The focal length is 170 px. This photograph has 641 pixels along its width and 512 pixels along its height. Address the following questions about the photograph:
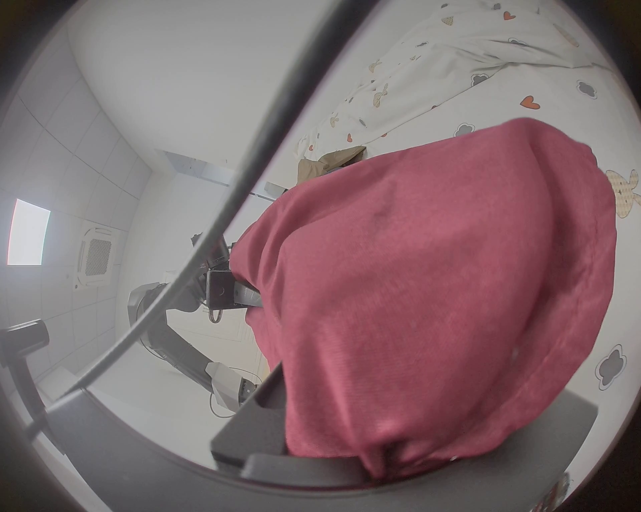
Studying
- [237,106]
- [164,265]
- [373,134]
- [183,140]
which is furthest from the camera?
[164,265]

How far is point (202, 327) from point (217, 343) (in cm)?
33.2

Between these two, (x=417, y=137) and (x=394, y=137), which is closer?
(x=417, y=137)

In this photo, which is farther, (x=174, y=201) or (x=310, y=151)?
(x=174, y=201)

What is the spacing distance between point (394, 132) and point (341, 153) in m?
0.21

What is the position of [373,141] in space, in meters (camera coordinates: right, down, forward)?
(0.188, -0.410, 0.531)

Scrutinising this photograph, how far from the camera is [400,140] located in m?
0.40

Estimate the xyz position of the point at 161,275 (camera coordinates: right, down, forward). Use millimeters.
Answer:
(-2285, 267, 1946)

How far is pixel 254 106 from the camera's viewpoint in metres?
0.92

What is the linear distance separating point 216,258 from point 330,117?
0.96 meters

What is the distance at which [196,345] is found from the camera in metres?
2.04

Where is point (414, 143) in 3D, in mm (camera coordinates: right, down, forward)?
(232, -279, 346)

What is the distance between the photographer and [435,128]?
0.29 m

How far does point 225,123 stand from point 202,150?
71.5 centimetres

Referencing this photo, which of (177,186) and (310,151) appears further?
(177,186)

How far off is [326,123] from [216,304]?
3.435ft

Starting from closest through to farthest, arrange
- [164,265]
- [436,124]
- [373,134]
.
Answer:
[436,124]
[373,134]
[164,265]

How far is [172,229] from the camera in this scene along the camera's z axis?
2169mm

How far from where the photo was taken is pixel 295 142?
1.25 meters

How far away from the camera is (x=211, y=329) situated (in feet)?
7.31

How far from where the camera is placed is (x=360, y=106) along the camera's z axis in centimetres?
52.5

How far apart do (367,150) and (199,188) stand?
3229 mm

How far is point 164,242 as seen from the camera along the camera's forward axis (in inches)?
81.32
